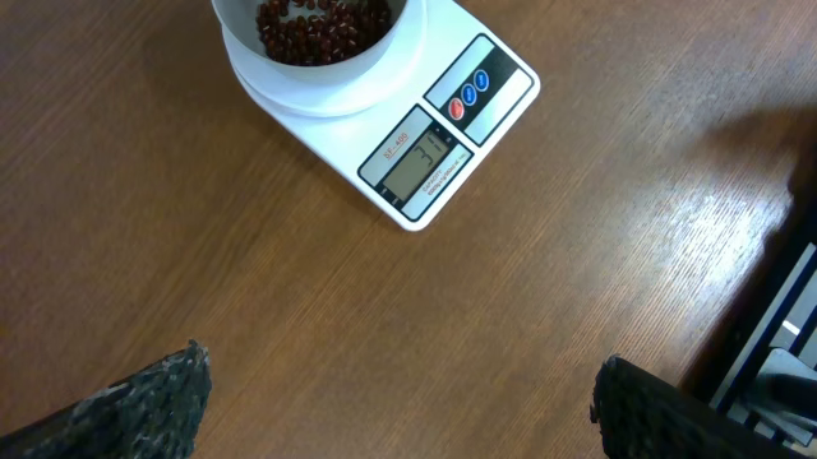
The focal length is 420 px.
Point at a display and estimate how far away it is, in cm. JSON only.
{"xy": [421, 160], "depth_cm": 29.7}
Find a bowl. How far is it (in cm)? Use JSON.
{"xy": [245, 27], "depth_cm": 26.2}
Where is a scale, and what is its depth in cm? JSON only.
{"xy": [404, 126], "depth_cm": 29.6}
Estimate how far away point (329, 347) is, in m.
0.298
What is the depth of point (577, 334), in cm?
30.2
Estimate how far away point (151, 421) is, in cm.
7.4
